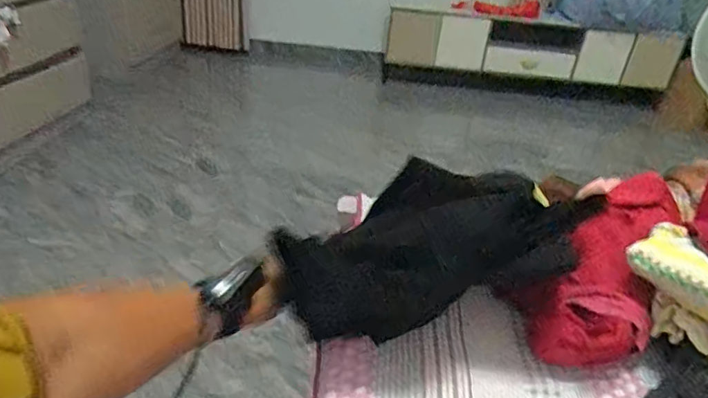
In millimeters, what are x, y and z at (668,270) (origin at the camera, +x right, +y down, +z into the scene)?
(321, 74, 529)

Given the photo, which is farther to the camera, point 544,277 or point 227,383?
point 227,383

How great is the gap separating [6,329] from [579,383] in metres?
0.52

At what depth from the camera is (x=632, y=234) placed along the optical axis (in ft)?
2.02

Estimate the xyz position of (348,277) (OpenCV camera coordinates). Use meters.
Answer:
(-0.006, 0.087, 0.558)

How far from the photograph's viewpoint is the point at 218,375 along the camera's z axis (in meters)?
1.13

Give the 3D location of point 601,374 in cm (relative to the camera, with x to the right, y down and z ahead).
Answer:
(26.9, 19.0, 55.5)

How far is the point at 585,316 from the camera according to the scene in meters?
0.56

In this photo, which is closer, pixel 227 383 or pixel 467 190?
pixel 467 190

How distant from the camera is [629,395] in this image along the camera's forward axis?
532 mm

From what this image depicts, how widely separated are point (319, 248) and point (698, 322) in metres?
0.40

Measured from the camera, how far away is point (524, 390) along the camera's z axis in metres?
0.52

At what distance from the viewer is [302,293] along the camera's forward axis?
1.819ft

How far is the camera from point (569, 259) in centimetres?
57.1

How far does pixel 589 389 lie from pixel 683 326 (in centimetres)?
11.9

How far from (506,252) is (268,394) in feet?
2.46

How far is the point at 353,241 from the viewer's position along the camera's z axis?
0.56 m

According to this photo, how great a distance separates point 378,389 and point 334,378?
0.160 feet

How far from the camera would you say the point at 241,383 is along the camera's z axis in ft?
3.70

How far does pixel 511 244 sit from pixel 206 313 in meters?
0.33

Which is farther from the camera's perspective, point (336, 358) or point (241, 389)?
point (241, 389)
